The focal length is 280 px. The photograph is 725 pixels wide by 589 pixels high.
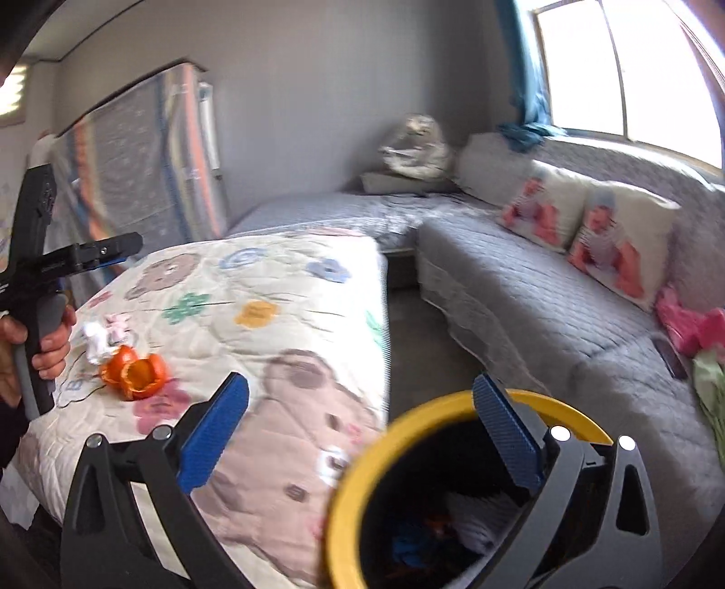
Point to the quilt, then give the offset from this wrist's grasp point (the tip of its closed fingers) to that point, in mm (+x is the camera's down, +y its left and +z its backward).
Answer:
[281, 290], offset (-42, 122, -276)

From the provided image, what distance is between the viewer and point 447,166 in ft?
5.993

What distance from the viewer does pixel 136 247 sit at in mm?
171

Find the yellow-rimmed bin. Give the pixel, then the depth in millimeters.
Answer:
[358, 462], 197 millimeters

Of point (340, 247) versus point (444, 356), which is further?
point (444, 356)

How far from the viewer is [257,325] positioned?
32.8cm

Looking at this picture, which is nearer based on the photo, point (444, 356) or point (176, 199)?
point (444, 356)

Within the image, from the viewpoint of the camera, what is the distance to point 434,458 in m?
0.239

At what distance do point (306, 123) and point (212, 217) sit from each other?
98.9cm

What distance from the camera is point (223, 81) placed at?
4.814ft

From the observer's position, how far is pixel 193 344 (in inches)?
12.19

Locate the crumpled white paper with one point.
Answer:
[98, 340]

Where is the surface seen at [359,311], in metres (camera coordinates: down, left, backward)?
(0.025, 0.004, -0.401)

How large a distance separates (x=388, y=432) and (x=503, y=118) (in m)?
2.403

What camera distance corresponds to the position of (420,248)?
1207 millimetres

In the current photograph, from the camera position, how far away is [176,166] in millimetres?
1316

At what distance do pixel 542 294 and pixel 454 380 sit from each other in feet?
1.526

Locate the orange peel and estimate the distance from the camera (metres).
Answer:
[136,373], 0.229 metres

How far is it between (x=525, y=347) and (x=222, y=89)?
2422 millimetres

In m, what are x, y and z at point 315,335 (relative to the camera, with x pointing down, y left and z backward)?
(0.047, 0.055, -0.319)

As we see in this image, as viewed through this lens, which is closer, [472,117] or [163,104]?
[163,104]
